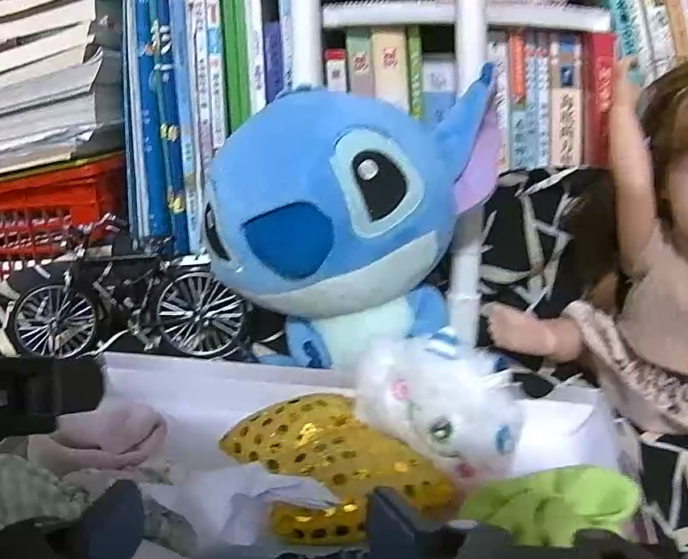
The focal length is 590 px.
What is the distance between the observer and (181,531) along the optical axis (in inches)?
7.32

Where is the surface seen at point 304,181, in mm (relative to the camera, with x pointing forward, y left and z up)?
(281, 18, 46)

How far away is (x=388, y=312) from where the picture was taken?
325mm

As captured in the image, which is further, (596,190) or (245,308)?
(245,308)

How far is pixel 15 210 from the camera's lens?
1.394ft

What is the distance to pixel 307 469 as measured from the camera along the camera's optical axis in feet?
0.741

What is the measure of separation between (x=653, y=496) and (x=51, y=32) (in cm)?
49.6

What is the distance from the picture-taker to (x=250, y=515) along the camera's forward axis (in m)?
0.197

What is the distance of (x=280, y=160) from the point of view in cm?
28.8

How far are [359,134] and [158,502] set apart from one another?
7.57 inches

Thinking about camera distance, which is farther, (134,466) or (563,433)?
(563,433)

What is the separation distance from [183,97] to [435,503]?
314 mm

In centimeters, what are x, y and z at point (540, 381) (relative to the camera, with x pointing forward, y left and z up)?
(32.5, -11.3, -5.5)

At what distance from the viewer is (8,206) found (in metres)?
0.422

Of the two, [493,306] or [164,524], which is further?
[493,306]

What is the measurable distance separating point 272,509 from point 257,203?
14.6 centimetres

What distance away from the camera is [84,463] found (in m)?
0.233

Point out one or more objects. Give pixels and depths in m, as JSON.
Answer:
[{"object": "pink cloth", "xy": [113, 438], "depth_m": 0.251}, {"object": "white fluffy plush", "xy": [437, 407], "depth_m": 0.246}, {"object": "checked cloth", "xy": [25, 489], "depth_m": 0.192}, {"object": "white box", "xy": [184, 377], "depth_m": 0.334}, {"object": "green cloth", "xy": [549, 496], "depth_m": 0.192}]
